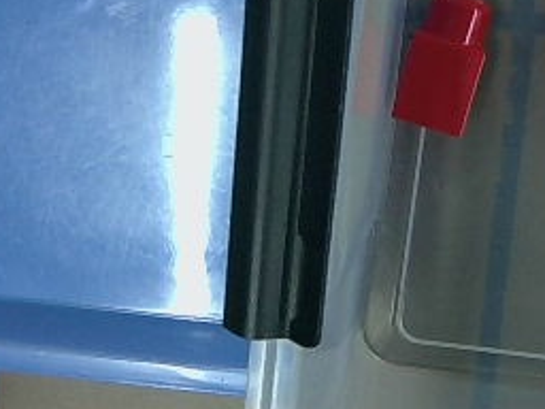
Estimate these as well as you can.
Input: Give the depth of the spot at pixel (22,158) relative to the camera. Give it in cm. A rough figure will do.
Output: About 47 cm
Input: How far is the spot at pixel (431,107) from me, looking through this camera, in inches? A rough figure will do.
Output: About 16 in
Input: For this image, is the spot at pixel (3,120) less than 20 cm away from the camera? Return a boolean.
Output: False
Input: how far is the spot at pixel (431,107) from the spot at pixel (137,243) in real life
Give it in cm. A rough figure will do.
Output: About 16 cm
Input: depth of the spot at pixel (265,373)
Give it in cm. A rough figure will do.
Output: About 29 cm
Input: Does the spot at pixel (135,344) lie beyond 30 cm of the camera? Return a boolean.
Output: True
